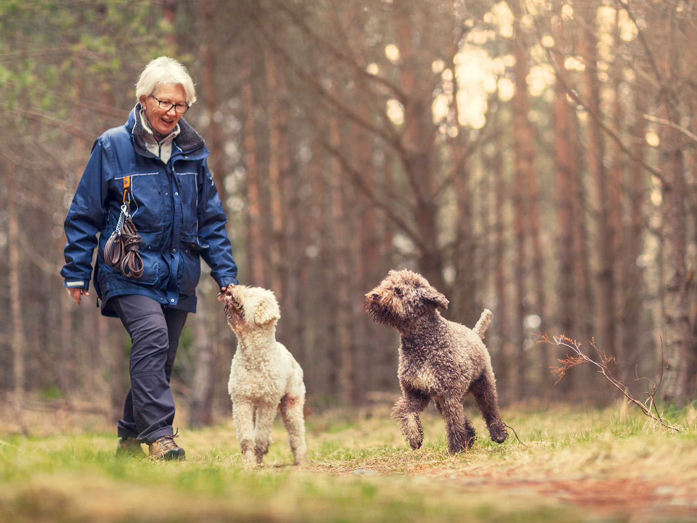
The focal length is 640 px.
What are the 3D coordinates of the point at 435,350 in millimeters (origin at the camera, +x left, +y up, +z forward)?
(-635, -650, 4702)

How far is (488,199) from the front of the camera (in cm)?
2669

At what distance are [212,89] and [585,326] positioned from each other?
10.3 metres

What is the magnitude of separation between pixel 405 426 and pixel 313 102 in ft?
34.3

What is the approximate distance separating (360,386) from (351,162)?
21.7ft

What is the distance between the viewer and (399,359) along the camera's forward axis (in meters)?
4.96

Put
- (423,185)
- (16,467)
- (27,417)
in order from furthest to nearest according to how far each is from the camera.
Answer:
(27,417) > (423,185) > (16,467)

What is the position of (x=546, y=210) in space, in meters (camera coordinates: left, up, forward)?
(-9.72, 2.51, 31.37)

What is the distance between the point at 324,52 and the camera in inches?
423

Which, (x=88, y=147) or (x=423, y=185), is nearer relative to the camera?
(x=423, y=185)

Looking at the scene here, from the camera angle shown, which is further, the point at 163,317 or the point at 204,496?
the point at 163,317

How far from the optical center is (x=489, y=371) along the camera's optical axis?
206 inches

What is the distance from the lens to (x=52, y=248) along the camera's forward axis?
71.1 ft

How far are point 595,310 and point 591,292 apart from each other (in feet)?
9.83

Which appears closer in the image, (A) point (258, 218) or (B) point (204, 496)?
(B) point (204, 496)

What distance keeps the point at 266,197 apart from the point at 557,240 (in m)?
8.54

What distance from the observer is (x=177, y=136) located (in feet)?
16.8

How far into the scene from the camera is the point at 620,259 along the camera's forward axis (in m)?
17.7

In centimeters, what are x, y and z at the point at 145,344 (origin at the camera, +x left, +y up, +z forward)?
(141, -58, 454)

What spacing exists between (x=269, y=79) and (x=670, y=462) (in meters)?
13.4

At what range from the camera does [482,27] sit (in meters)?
9.12

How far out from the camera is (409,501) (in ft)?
8.67

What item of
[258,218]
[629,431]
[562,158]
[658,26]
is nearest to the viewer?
[629,431]
